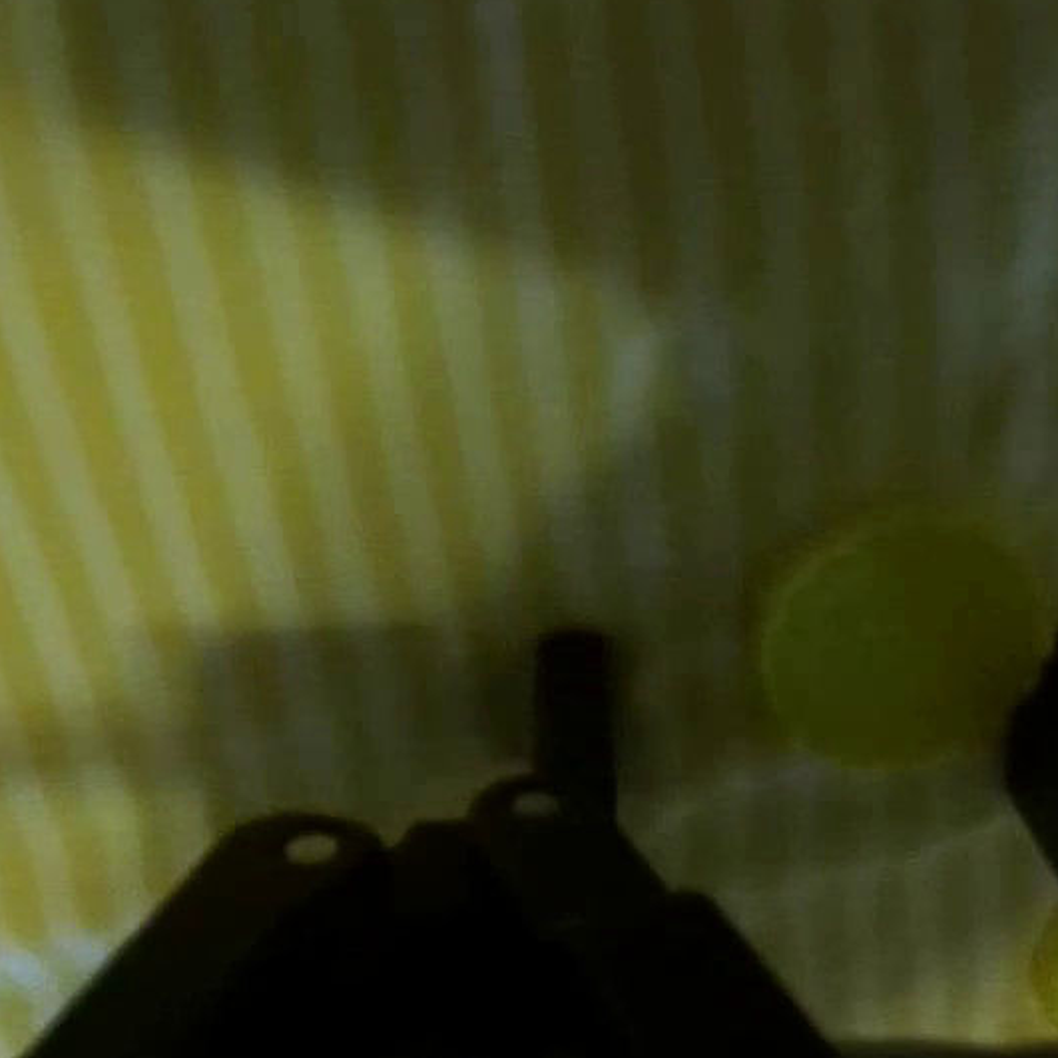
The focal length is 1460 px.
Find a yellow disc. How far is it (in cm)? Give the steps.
Location: (903, 626)
Opposite edges: (762, 673), (1045, 604)
Apparent size = sqrt((1045 - 762)^2 + (673 - 604)^2) = 291 px
Actual size: about 3.0 cm
Depth = focal length * actual size / apparent size = 1460 * 3.0 / 291 = 15.1 cm
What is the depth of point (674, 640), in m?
0.157
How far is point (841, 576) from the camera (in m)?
0.151
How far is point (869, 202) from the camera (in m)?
0.138
